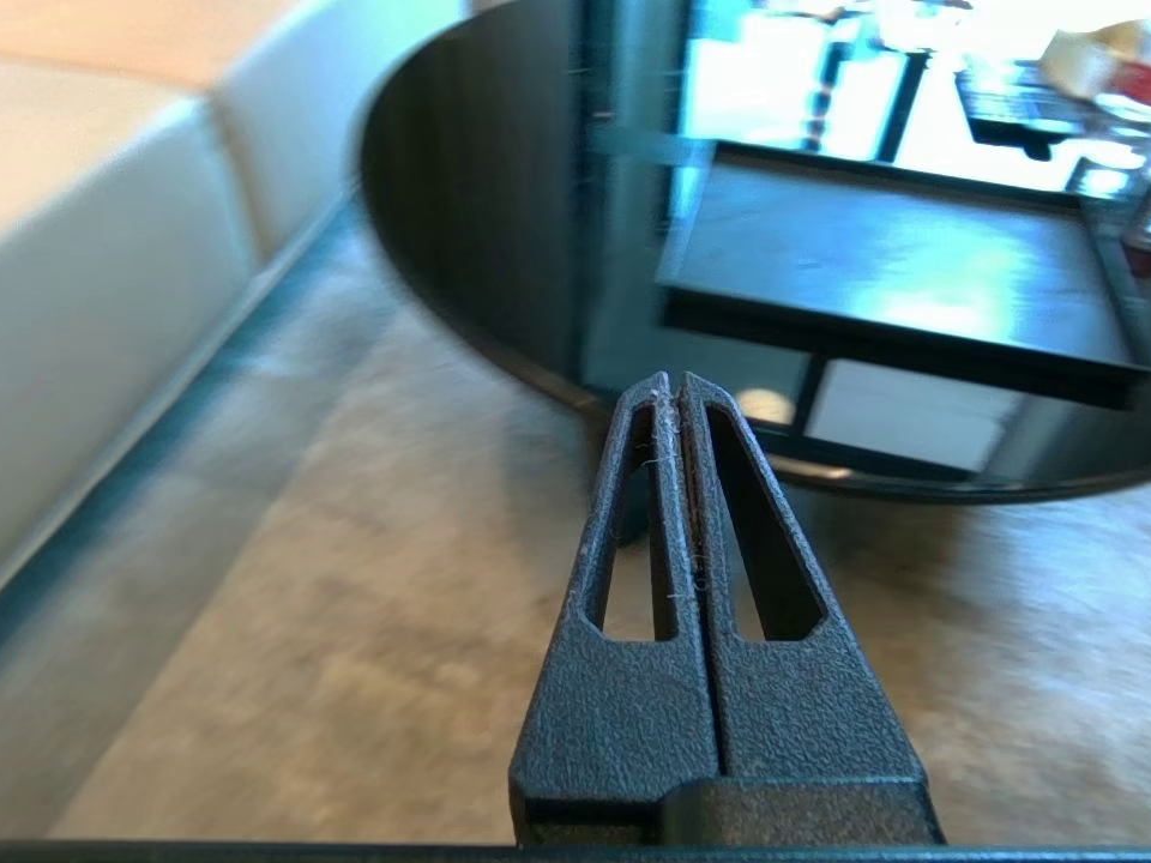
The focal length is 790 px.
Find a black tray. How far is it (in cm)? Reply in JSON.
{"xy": [950, 277], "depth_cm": 64.0}
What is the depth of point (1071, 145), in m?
0.819
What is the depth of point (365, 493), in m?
1.029
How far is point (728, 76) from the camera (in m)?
0.909
